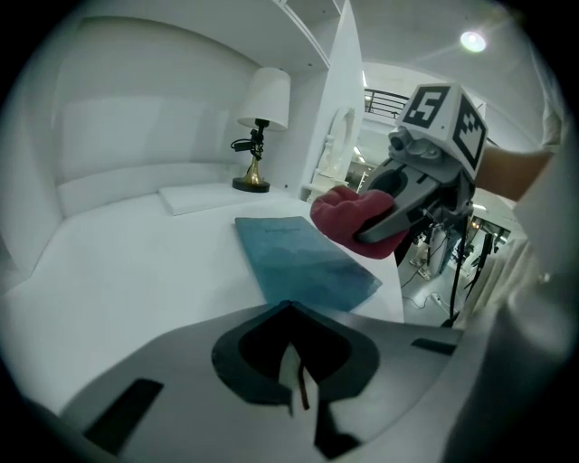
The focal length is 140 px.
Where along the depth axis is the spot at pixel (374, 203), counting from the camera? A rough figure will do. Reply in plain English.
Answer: 4 in.
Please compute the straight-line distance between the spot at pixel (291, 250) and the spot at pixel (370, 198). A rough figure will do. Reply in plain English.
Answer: Around 5 in, point to point.
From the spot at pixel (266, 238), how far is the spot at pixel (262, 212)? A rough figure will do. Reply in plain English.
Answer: About 5 in apart.
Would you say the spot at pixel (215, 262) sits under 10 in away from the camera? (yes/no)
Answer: Yes.
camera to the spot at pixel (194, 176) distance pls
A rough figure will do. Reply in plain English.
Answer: The depth is 15 in.
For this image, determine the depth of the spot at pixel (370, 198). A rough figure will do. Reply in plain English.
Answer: 4 in or so.
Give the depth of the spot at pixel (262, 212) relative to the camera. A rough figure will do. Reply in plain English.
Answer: I'd estimate 13 in.
